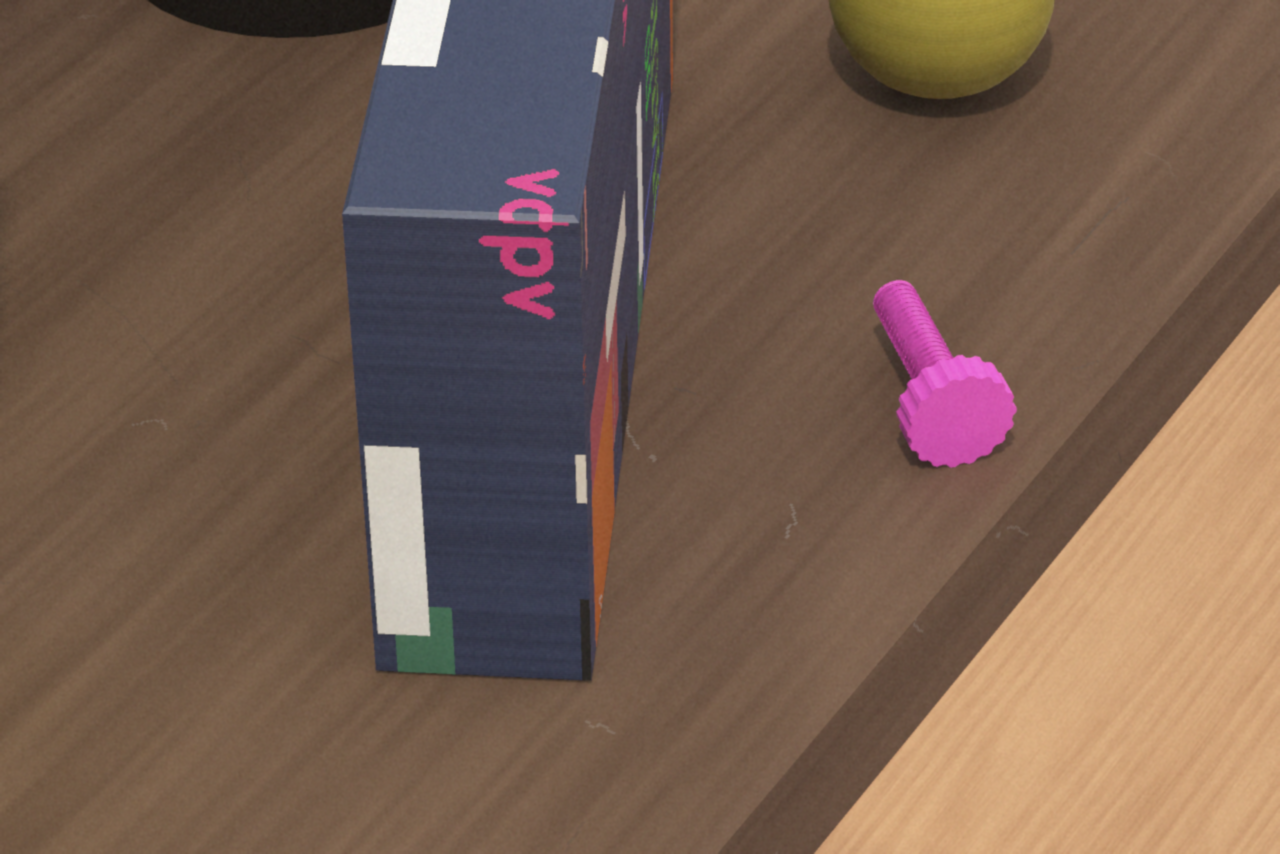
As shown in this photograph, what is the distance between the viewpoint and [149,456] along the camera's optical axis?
674mm

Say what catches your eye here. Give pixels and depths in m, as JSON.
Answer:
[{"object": "box", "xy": [500, 320], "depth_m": 0.584}]

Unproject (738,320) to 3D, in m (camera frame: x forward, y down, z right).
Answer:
(0.701, -0.019, 0.017)

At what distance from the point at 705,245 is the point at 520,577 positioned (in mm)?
121

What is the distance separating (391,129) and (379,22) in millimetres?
190

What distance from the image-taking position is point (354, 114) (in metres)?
0.752

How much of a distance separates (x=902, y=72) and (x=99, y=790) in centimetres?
21.8

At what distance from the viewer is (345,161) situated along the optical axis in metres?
0.740

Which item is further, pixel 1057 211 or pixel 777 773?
pixel 1057 211

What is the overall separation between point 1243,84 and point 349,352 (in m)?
0.184

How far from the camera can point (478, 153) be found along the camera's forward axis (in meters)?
0.584

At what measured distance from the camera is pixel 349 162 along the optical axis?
74.0 cm

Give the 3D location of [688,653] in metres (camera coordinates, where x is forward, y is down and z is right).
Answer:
(0.634, 0.036, 0.008)

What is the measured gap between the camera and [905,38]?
28.72 inches

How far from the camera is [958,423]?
0.663 meters

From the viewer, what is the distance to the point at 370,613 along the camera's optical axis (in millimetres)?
642

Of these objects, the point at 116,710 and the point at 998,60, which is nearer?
the point at 116,710
